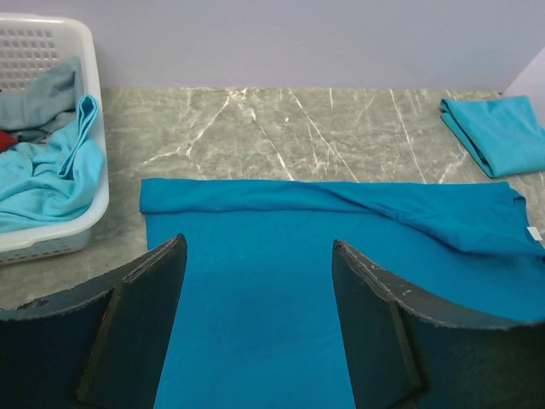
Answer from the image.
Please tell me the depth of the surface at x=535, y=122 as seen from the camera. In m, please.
I'd estimate 0.728 metres.
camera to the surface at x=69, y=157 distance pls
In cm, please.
Depth: 31.8 centimetres.
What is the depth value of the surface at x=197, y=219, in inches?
It's roughly 17.2 inches from the lens.
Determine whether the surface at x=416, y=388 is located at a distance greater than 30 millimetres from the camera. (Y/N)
Y
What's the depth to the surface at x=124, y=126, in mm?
Approximately 505 millimetres.
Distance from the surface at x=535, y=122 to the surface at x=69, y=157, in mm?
Just about 890 millimetres.
